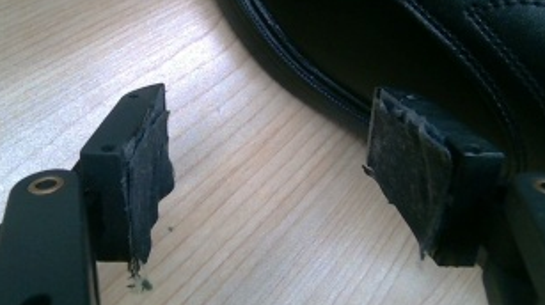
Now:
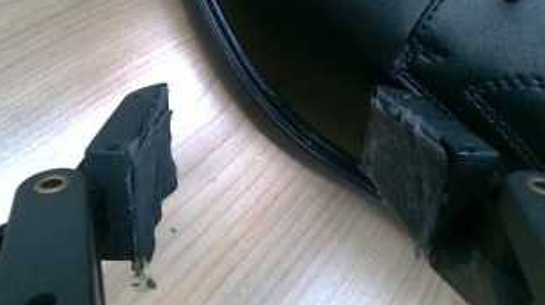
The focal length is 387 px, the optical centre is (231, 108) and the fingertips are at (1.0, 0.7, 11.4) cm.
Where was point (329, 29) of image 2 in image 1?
out of view
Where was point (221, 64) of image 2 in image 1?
[229, 1]
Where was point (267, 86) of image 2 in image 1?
[273, 21]
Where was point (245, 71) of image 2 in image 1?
[253, 6]
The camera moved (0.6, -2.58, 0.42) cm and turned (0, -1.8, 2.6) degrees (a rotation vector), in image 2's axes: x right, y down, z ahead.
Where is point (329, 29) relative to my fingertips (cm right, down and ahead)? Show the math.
Same point in image 1: out of view, so can't triangulate
Depth by eye ≈ 11.9 cm
Right of the camera = (x - centre x) · depth / focal length = (329 - 231) · 11.9 / 387 = 3.0 cm
Down from the camera = (y - centre y) · depth / focal length = (29 - 108) · 11.9 / 387 = -2.4 cm
From the fingertips = (right, down, depth) - fingertips = (3.0, -2.4, 11.9) - (1.0, 0.7, 11.4) = (2.0, -3.1, 0.5) cm
If I closed now, would that point be between the fingertips? no
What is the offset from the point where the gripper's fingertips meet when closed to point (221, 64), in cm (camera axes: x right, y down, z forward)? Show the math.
Same point in image 1: (229, 1)
Lens distortion: small
Corrected for the turn = (229, 1) rotated by (0, 1.8, -2.6) degrees = (236, 1)
Parallax in y = 1 - 64 = -63 px
Pixels from centre = 1 - 108 = -107 px
Depth = (focal length · move down - pixels from centre · move ahead) / parallax = (387 · (-2.58) - (-107) · 0.42) / (-63) = (-998.46 - (-44.94)) / (-63) = -953.52 / (-63) = 15.1 cm
Right of the camera = (x - centre x) · depth / focal length = (221 - 231) · 15.1 / 387 = -0.4 cm
Down from the camera = (y - centre y) · depth / focal length = (64 - 108) · 15.1 / 387 = -1.7 cm
From the fingertips = (right, down, depth) - fingertips = (-0.4, -1.7, 15.1) - (1.0, 0.7, 11.4) = (-1.4, -2.4, 3.7) cm
If I closed now, would that point be between the fingertips? no
